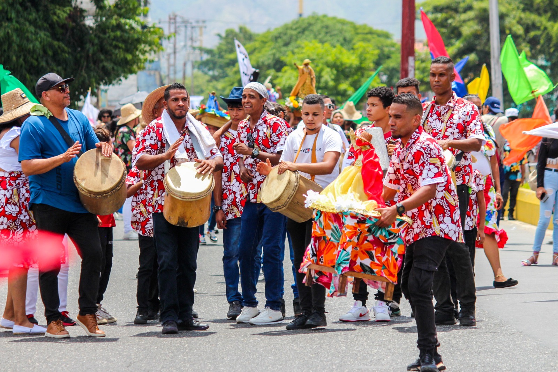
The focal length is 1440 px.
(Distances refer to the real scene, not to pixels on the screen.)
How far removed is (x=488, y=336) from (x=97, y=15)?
3307 cm

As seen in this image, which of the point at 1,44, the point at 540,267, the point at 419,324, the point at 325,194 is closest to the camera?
the point at 419,324

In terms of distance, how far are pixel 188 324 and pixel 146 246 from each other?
1.11 m

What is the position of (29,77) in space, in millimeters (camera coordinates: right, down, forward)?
(-6714, -2900, 38621)

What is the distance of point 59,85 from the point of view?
37.9 ft

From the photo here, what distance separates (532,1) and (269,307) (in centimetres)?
5880

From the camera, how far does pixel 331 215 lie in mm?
10971

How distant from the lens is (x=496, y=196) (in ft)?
50.4

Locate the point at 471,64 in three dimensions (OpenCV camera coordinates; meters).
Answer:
(9.49, -5.97, 70.81)

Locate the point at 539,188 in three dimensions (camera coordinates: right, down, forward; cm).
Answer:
(336, 3, 1854)

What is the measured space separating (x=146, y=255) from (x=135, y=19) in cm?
3162

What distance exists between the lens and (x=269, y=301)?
12663mm

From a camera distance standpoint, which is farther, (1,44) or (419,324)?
(1,44)

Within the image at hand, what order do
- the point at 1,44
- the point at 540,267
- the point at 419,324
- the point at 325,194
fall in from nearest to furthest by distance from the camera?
the point at 419,324 → the point at 325,194 → the point at 540,267 → the point at 1,44

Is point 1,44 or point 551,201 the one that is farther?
point 1,44

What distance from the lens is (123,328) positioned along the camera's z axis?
12.4 m

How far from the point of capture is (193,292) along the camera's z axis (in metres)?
12.1

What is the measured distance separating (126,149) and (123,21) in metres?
21.5

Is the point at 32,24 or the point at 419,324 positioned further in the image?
the point at 32,24

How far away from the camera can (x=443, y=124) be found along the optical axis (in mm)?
12556

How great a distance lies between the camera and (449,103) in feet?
41.3

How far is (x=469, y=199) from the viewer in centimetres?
1295

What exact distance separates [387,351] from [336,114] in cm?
1410
